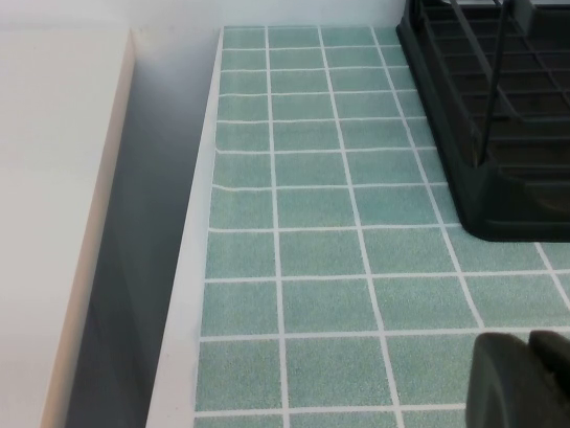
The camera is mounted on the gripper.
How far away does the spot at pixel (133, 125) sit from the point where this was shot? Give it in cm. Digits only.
66.5

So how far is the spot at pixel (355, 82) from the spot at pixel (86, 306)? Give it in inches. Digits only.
11.1

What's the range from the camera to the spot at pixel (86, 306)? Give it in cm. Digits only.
35.5

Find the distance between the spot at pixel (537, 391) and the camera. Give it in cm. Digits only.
9.0

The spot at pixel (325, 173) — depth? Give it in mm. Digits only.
417

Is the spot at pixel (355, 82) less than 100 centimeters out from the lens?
Yes

